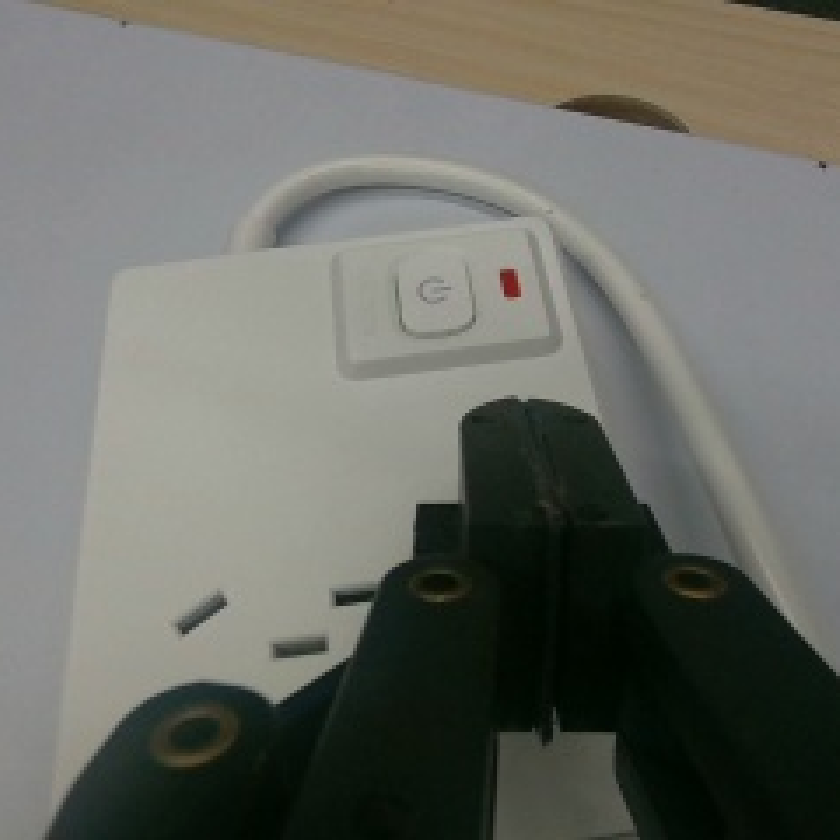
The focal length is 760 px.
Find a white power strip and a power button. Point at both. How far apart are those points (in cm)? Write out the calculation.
White power strip: pixel (302, 358), depth ≈ 13.2 cm
Power button: pixel (435, 288), depth ≈ 13.5 cm
Offset in the image plane ≈ 2.6 cm
Depth offset = 13.5 - 13.2 = 0.3 cm
Total distance = sqrt(offset in the image plane^2 + depth offset^2) = sqrt(2.6^2 + 0.3^2) = 2.6 cm
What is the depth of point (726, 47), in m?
0.243
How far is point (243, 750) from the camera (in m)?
0.054
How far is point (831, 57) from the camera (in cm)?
23.9
